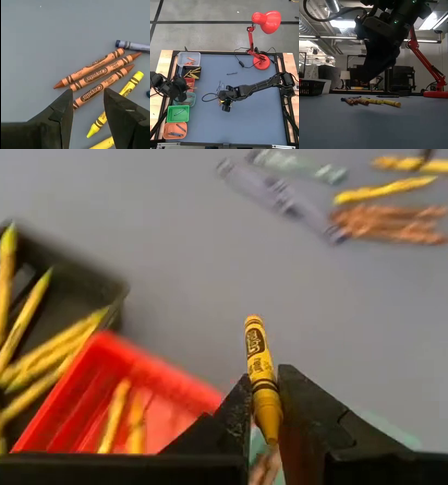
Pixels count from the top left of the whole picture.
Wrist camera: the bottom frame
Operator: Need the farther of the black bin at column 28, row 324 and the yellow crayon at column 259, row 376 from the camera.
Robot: The black bin
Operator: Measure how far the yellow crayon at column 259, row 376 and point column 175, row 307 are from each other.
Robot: 19.5 cm
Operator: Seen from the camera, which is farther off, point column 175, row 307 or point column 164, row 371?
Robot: Point column 175, row 307
